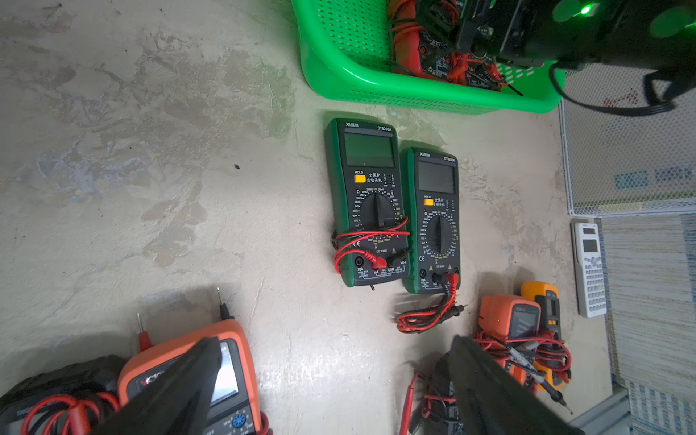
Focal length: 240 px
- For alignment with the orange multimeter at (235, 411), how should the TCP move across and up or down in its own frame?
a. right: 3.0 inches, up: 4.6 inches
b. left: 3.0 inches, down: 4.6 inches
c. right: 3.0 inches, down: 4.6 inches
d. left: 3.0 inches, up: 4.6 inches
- b
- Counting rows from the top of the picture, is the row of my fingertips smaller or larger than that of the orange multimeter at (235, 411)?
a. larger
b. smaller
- b
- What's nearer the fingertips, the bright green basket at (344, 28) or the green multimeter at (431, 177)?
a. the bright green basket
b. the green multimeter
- b
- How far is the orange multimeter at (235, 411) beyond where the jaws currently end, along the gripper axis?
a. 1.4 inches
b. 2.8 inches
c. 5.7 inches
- a
